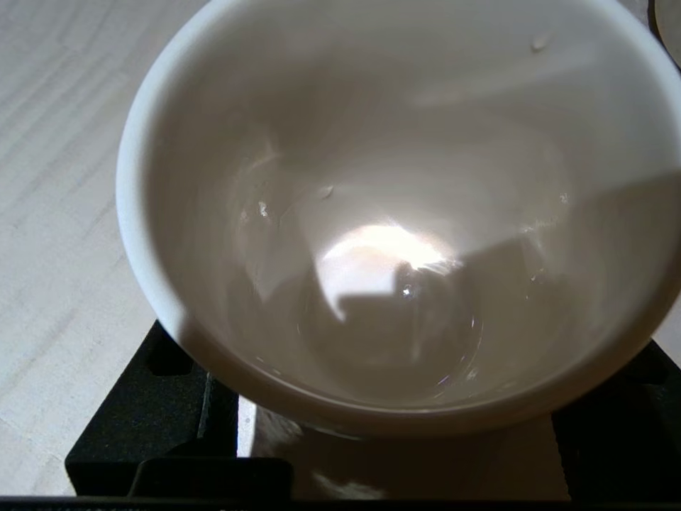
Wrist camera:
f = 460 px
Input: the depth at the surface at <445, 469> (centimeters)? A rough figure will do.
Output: About 14 cm.
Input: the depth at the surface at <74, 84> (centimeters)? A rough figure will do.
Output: About 20 cm.
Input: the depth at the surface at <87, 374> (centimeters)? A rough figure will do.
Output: About 17 cm.
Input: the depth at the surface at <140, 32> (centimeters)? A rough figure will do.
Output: About 20 cm.
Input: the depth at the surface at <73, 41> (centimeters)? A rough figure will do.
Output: About 21 cm.
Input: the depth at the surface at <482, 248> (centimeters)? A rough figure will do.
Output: About 13 cm.
